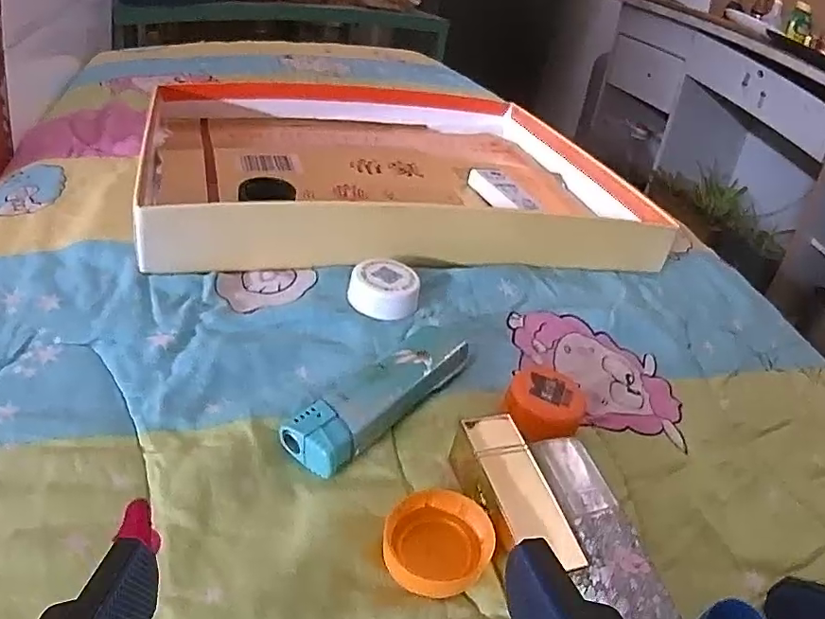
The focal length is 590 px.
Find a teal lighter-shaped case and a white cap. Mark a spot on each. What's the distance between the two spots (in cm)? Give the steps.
Teal lighter-shaped case: pixel (374, 405), depth ≈ 18.9 cm
White cap: pixel (384, 287), depth ≈ 23.8 cm
Gap in the image plane ≈ 4.8 cm
Depth gap = 23.8 - 18.9 = 4.9 cm
Distance = √(gap in the image plane² + depth gap²) = √(4.8² + 4.9²) = 6.9 cm
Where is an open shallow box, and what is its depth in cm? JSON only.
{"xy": [402, 240], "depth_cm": 26.5}
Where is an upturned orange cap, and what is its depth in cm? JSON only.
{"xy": [438, 543], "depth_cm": 15.9}
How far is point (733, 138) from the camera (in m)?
1.332
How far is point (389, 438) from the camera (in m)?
0.193
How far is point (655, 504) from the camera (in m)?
0.182
